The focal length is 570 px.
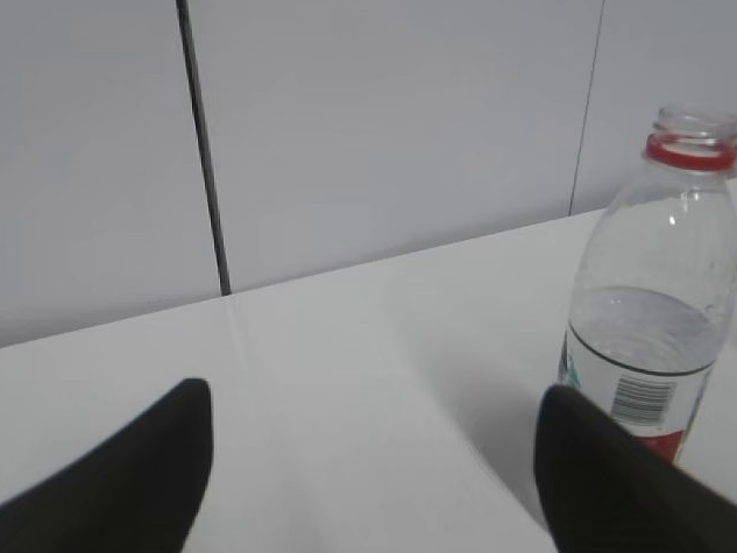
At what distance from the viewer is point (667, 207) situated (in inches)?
8.58

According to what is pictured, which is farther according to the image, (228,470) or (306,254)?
(306,254)

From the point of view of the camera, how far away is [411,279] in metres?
0.54

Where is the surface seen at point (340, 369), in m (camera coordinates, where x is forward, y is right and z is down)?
(0.426, -0.021, 0.069)

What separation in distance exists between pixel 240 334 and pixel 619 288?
0.31 meters

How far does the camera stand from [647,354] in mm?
232

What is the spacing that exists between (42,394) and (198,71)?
0.26 meters

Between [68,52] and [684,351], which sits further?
[68,52]

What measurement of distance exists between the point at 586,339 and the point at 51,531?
22.2 cm

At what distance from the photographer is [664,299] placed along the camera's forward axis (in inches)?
8.88

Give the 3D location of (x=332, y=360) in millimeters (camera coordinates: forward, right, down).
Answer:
(435, -27, 63)

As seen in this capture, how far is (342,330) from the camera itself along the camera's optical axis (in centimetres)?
47.0

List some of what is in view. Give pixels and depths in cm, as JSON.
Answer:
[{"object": "bottle", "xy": [661, 334], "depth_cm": 22.9}]

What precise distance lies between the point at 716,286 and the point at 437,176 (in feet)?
1.21

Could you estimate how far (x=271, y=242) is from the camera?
0.52 meters

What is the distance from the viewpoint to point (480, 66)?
0.53m

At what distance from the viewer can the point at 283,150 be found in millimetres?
485

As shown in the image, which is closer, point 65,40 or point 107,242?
point 65,40
